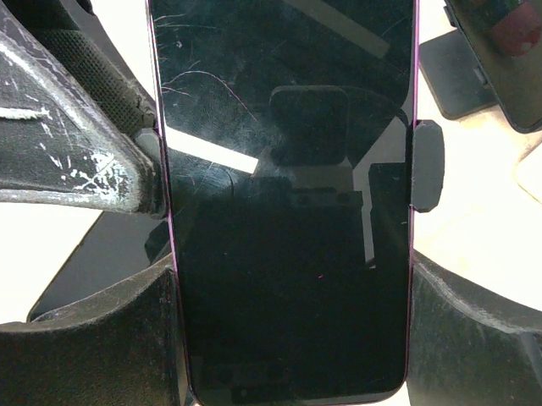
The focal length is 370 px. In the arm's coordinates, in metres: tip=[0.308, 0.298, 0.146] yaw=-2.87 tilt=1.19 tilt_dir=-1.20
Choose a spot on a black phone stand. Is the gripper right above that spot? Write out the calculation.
Black phone stand: pixel (462, 93)
Spot straight below the gripper: (297, 246)
Error right in the picture ≈ 0.098 m
Error up in the picture ≈ 0.136 m
Picture right, in the arm's axes = (cos(yaw), sin(yaw)) = (cos(-2.87), sin(-2.87)) = (-0.963, -0.268)
Picture up, in the arm's axes = (-sin(yaw), cos(yaw)) = (0.268, -0.963)
Move = error right × picture right + error up × picture up = 0.098 × (-0.963, -0.268) + 0.136 × (0.268, -0.963) = (-0.058, -0.157) m
Goal = tip + move = (0.308, 0.298) + (-0.058, -0.157) = (0.250, 0.141) m
Length of the move = √((-0.058)² + (-0.157)²) = 0.167 m
Lined up (within 0.02 m)? 0.167 ≥ 0.02, so no
